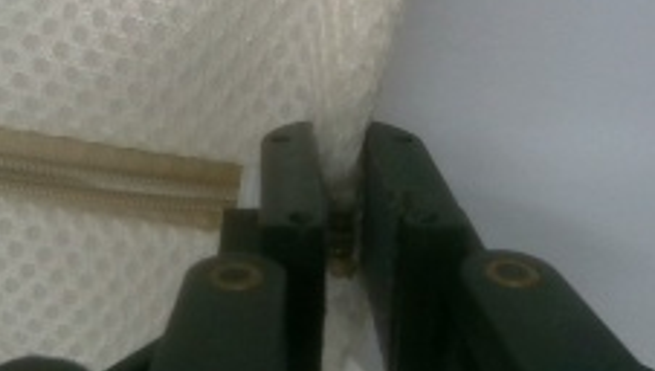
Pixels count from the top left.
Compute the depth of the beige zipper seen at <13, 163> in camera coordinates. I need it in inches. The beige zipper seen at <13, 163> has a depth from the camera of 4.4 inches.
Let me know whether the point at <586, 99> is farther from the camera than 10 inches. No.
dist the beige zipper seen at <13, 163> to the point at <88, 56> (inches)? The point at <88, 56> lies at a distance from the beige zipper seen at <13, 163> of about 1.0 inches.
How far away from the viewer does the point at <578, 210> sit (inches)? The z-distance from the camera to the point at <578, 210> is 6.0 inches.
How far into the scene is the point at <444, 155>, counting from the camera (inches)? Measured from the camera, the point at <444, 155> is 6.0 inches away.
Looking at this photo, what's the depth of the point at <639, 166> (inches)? The camera is separated from the point at <639, 166> by 5.9 inches.
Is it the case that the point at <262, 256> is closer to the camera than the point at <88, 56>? Yes.
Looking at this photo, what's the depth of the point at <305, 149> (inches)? The camera sees the point at <305, 149> at a depth of 3.7 inches.
